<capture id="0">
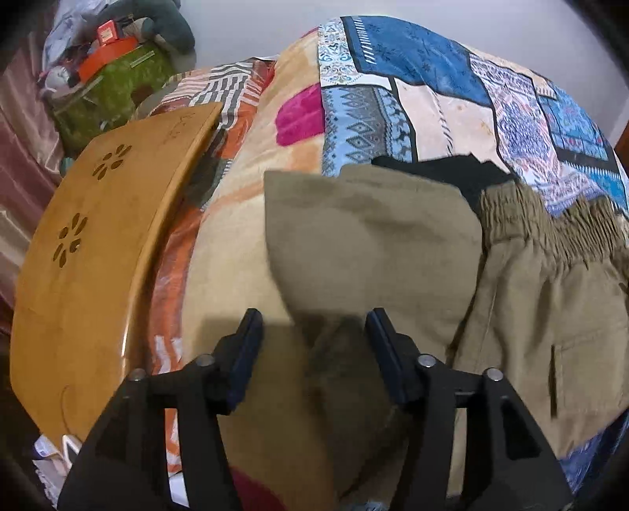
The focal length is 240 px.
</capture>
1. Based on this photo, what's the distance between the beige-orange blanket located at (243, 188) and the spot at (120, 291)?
roughly 14.2 centimeters
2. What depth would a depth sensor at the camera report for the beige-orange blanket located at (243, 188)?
roughly 18.4 centimeters
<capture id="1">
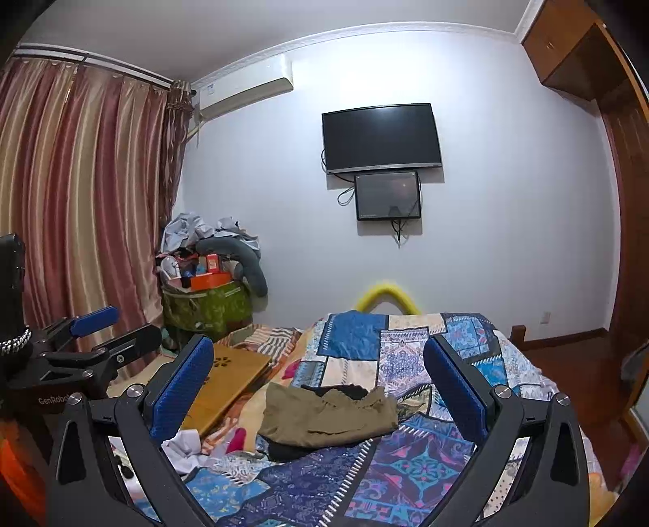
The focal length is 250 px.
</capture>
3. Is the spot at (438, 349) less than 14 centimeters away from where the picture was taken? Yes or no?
yes
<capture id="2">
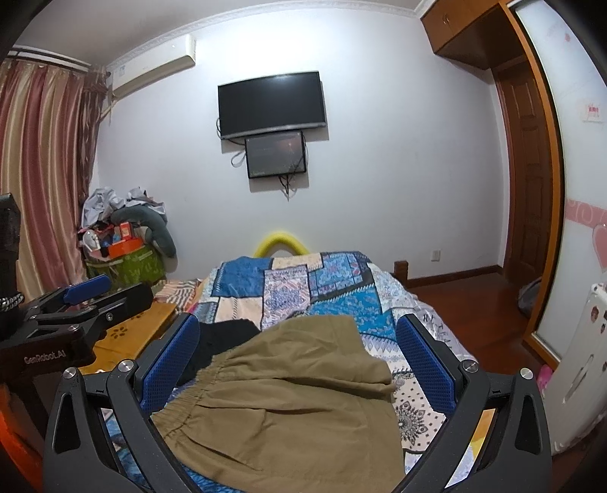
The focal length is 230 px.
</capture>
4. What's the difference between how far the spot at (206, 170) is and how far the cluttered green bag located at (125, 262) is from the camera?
roughly 27.4 centimeters
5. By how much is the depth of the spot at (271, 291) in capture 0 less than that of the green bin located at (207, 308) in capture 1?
137.3 centimeters
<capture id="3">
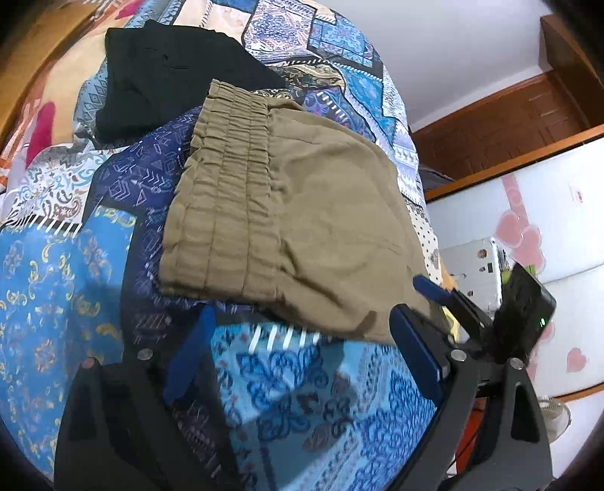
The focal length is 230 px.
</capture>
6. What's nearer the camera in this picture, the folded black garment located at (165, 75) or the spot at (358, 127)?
the folded black garment located at (165, 75)
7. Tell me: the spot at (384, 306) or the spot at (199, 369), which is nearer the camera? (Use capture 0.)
the spot at (199, 369)
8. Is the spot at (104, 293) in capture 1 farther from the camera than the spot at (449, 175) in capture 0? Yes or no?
yes
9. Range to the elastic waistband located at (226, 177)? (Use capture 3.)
roughly 12.1 centimeters
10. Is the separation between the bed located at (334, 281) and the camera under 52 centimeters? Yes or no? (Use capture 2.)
no
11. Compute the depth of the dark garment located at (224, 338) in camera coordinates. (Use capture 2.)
roughly 63.9 centimeters
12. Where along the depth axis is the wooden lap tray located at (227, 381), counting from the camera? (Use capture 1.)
roughly 72.6 centimeters
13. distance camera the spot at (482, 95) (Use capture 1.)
roughly 112.6 centimeters
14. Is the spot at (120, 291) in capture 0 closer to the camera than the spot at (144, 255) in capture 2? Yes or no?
yes
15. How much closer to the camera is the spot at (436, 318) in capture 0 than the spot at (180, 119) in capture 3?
6.3 centimeters
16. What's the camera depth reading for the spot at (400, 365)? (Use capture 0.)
roughly 7.3 centimeters
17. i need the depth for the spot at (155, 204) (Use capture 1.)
roughly 166.4 centimeters
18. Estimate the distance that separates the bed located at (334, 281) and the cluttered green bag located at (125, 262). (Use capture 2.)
roughly 139.6 centimeters
